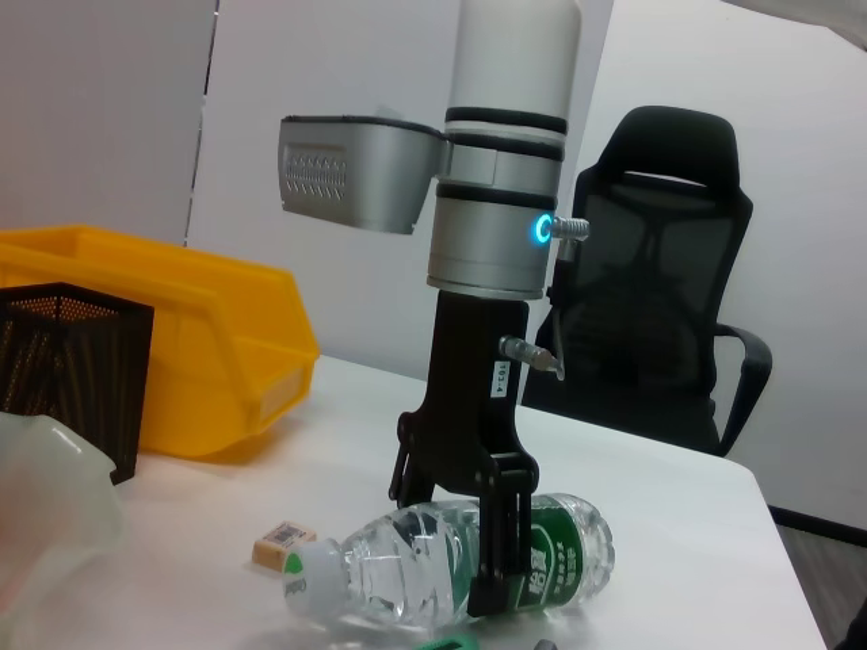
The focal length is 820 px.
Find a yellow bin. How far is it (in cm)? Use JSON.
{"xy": [233, 344], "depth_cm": 52.1}
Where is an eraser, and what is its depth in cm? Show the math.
Pixel: (272, 549)
Edge pixels: (260, 564), (301, 525)
Apparent size = sqrt((301 - 260)^2 + (564 - 525)^2) = 57 px
True size: about 3.3 cm
Depth = focal length * true size / apparent size = 820 * 3.3 / 57 = 47.5 cm
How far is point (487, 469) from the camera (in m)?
0.370
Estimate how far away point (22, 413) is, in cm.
44.7
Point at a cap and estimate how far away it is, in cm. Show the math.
Pixel: (314, 574)
Edge pixels: (315, 542), (315, 618)
Apparent size = 618 - 542 = 76 px
True size: about 3.5 cm
Depth = focal length * true size / apparent size = 820 * 3.5 / 76 = 37.8 cm
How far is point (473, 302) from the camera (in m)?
0.369
